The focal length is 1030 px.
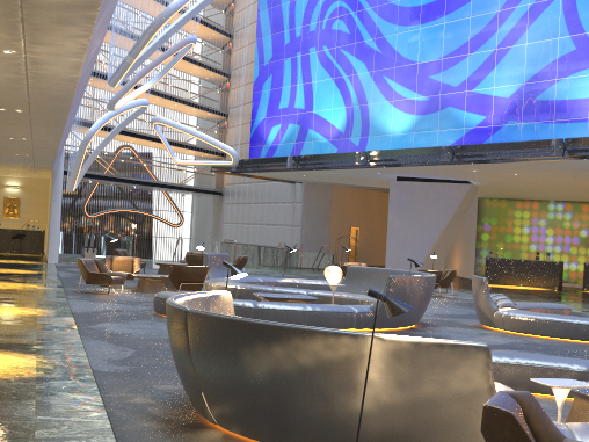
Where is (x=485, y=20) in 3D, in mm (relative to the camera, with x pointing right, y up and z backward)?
(6420, 6755, -34741)

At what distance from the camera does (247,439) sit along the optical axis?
802 centimetres

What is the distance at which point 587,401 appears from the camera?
9190 millimetres

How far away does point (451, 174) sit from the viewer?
38857mm

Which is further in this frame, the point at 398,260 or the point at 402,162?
the point at 398,260

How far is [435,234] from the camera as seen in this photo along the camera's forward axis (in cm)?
4068

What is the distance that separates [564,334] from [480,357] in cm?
1201

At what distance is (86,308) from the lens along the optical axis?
19.0 metres

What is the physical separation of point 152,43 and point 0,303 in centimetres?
1715

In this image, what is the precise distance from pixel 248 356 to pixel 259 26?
4210cm

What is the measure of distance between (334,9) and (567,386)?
3647 cm

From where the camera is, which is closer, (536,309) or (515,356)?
(515,356)

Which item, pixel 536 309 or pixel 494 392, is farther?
pixel 536 309

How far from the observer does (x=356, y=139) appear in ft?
134

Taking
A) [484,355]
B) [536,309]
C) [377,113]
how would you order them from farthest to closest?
[377,113], [536,309], [484,355]

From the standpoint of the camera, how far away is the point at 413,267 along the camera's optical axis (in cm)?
4072

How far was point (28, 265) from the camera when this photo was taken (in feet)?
114

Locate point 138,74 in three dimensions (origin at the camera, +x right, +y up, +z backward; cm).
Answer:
(-543, 509, -3573)

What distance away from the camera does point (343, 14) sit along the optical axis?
42.2 metres

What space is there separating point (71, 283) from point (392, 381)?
20.1 meters

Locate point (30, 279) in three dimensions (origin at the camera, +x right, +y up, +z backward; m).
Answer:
(-6.96, -1.53, -27.01)

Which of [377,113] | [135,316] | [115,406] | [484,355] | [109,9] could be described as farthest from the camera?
[377,113]

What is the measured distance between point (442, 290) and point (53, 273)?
40.9 ft
